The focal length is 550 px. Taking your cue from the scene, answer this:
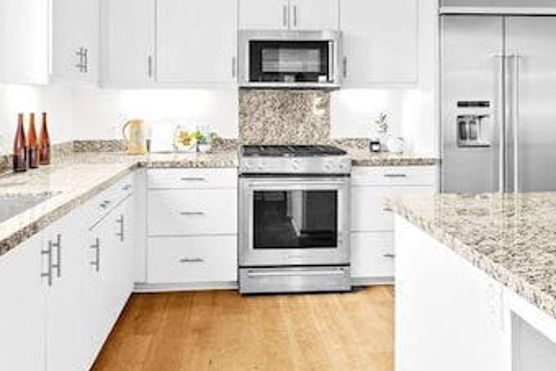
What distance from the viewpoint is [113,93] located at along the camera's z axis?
397 centimetres

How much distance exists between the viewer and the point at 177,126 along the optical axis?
13.0 ft

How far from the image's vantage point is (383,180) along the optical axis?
361 centimetres

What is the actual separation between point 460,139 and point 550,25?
96 centimetres

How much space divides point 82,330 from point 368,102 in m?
2.68

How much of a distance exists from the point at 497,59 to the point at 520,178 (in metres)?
0.79

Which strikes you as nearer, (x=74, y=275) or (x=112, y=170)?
(x=74, y=275)

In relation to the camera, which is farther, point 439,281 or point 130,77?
point 130,77

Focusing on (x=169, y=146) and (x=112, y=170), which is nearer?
(x=112, y=170)

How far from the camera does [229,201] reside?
350cm

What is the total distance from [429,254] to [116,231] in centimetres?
179

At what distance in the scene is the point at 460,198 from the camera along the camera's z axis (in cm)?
187

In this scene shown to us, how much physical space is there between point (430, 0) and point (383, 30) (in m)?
0.38

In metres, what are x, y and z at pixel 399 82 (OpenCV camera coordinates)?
(0.86, -0.73, 3.84)

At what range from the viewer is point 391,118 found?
13.7 ft

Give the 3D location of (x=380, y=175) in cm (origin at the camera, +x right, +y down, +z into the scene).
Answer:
(66, -7, 361)

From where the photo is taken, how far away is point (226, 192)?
3.49m

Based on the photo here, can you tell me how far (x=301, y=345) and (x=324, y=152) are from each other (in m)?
1.26

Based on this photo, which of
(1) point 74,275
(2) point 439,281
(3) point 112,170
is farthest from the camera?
(3) point 112,170

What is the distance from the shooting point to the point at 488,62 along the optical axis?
139 inches

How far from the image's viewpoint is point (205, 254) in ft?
11.6

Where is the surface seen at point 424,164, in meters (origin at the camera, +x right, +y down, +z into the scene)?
(0.95, -0.15, 3.61)

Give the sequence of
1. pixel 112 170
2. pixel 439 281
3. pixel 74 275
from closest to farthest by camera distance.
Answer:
1. pixel 439 281
2. pixel 74 275
3. pixel 112 170
